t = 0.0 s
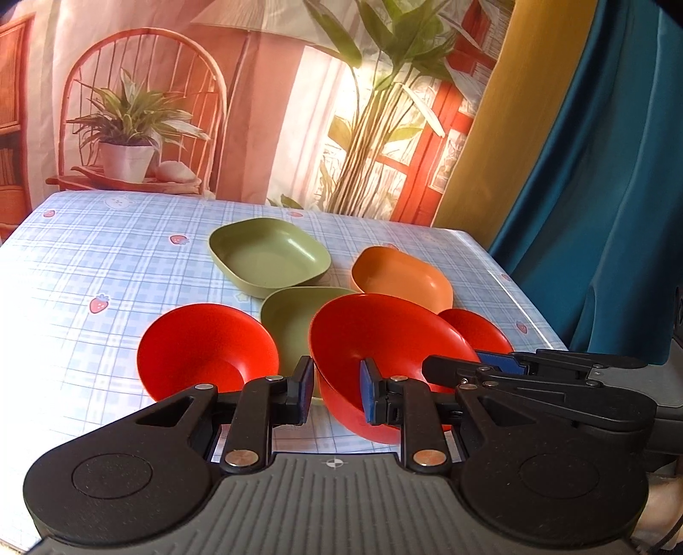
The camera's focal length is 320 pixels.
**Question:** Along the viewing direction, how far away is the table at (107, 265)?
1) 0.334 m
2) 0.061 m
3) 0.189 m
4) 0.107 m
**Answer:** 1

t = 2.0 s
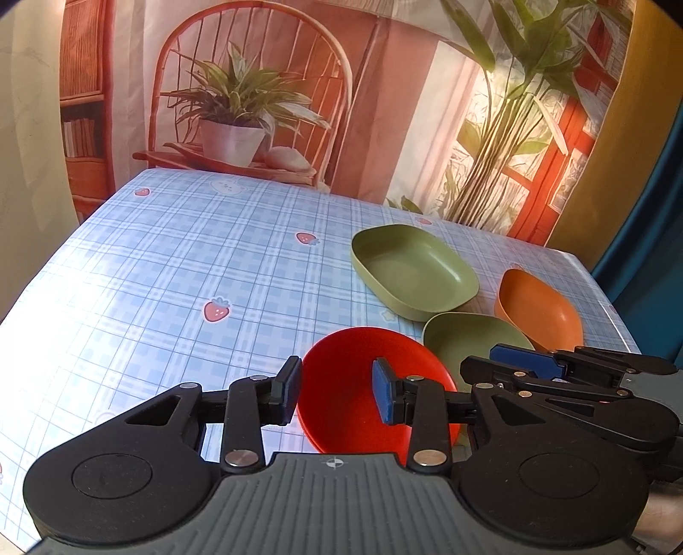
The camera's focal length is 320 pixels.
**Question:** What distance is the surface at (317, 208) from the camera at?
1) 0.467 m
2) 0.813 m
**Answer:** 1

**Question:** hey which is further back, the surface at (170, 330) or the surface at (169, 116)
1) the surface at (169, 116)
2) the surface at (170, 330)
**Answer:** 1

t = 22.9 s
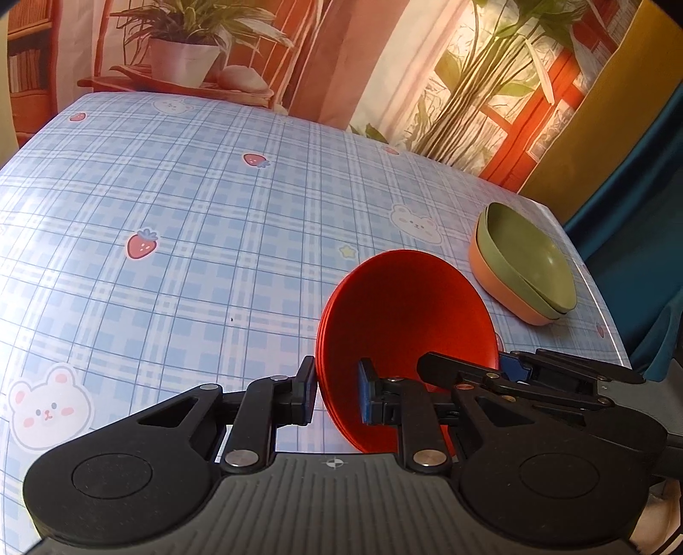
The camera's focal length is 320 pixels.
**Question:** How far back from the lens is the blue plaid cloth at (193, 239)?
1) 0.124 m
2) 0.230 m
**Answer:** 2

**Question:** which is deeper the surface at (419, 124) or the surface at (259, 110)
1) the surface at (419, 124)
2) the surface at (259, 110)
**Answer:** 1

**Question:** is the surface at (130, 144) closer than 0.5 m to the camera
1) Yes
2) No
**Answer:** 1

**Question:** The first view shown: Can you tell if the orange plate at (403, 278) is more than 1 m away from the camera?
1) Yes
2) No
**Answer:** 2

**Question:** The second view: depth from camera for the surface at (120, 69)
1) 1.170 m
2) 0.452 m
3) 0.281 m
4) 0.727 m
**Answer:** 2

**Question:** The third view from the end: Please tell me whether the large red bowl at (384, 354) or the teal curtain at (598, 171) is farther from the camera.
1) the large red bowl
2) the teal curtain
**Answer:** 2

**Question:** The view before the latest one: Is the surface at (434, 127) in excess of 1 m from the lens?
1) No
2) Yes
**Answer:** 1

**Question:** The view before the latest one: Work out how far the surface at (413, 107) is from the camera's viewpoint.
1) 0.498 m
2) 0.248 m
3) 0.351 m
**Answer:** 1

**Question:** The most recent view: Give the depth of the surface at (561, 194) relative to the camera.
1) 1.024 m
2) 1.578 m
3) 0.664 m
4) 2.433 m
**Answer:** 3

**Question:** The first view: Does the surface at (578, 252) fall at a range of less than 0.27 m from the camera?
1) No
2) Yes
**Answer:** 1

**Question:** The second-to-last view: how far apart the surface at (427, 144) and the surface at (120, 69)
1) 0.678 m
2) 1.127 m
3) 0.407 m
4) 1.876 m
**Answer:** 1

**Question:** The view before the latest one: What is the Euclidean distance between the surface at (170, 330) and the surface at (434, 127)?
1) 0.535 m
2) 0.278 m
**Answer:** 1

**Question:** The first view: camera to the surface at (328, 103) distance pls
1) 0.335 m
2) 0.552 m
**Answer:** 2

